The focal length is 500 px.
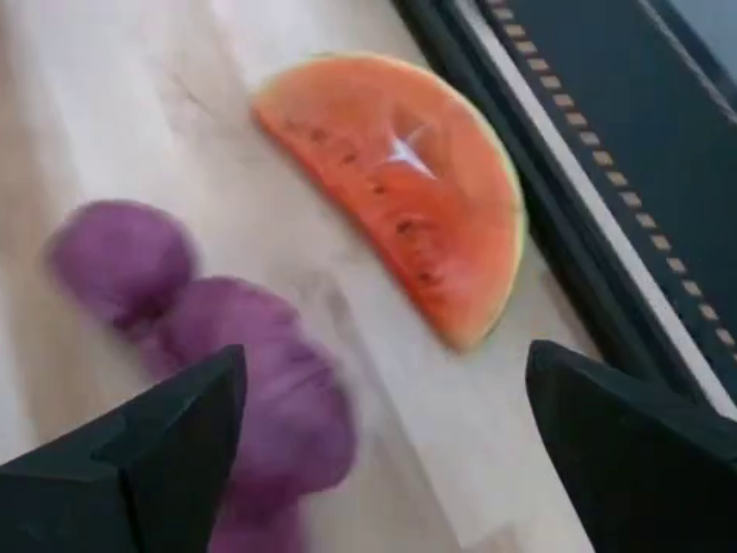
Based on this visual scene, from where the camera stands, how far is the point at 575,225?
230 mm

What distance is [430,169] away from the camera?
0.669 feet

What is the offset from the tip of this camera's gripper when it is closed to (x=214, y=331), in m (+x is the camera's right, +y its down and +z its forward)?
(-0.052, -0.002, 0.041)

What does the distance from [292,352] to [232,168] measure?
107mm

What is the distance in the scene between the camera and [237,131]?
22.8 centimetres

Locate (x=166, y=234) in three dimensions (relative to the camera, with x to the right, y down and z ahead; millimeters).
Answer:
(-68, -14, 164)

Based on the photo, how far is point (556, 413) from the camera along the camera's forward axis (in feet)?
0.31

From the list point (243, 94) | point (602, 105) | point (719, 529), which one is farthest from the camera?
point (602, 105)

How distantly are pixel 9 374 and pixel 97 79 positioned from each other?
0.456ft

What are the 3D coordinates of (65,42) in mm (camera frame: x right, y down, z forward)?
(-147, -113, 230)

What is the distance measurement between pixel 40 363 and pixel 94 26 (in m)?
0.17

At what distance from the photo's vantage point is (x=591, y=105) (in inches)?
10.24

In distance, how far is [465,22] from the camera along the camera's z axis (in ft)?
0.85

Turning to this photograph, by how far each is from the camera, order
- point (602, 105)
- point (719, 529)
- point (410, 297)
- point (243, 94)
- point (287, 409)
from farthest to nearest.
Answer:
point (602, 105) > point (243, 94) > point (410, 297) > point (287, 409) > point (719, 529)

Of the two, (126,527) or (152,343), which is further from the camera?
(152,343)

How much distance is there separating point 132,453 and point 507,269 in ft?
0.53

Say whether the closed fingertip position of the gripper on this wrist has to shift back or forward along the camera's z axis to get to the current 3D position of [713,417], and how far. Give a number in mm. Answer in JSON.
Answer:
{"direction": "back", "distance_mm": 36}

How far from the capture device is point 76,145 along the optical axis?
0.700 ft

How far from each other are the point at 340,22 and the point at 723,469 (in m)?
0.26

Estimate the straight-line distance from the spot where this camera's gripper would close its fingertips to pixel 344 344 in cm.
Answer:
9.6

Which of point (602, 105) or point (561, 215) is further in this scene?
point (602, 105)

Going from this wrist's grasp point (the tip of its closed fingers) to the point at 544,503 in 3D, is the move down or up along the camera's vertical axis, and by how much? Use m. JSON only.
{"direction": "down", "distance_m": 0.069}

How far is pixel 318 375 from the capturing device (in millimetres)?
154

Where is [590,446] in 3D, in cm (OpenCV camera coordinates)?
(3.7, 2.8, 8.4)

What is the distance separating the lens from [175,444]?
2.81 inches

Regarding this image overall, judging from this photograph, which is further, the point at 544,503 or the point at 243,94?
the point at 243,94

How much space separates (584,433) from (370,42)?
0.23 metres
